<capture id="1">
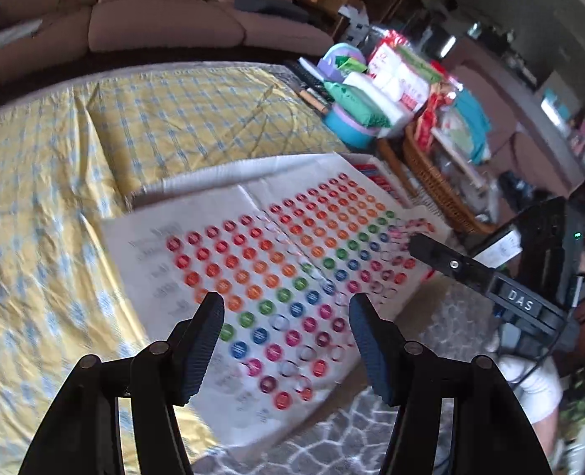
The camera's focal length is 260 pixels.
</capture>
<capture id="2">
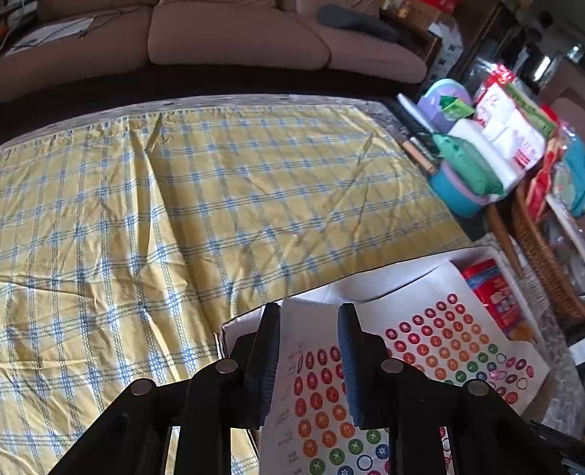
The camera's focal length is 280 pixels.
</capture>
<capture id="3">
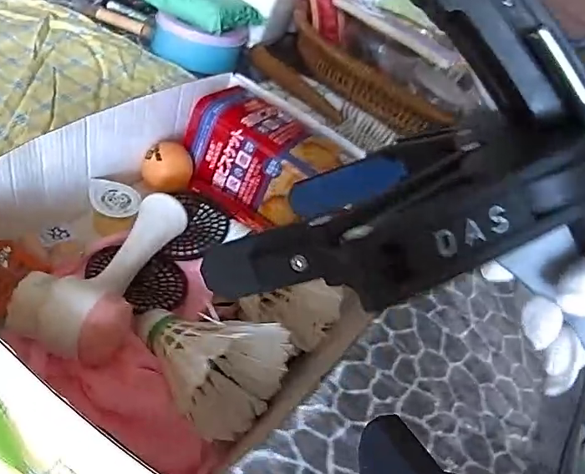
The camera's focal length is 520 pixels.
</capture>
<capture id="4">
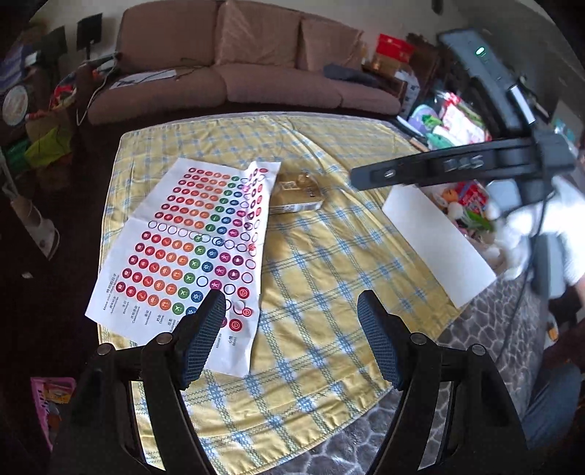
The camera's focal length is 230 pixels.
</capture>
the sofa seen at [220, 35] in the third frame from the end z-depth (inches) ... 27.7
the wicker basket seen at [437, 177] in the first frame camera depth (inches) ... 16.9
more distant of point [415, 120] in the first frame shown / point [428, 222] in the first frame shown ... point [415, 120] in the first frame shown
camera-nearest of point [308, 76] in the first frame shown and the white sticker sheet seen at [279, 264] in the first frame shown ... white sticker sheet seen at [279, 264] in the first frame shown
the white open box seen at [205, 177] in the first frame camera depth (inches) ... 7.8
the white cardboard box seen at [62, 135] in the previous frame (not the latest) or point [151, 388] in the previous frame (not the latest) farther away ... white cardboard box seen at [62, 135] in the previous frame (not the latest)
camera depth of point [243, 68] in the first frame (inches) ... 18.5
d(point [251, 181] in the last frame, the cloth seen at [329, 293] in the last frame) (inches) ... 6.5
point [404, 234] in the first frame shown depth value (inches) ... 8.8
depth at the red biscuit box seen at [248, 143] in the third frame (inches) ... 14.4
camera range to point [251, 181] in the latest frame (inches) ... 10.9
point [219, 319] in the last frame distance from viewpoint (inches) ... 4.0
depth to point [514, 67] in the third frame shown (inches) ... 5.3
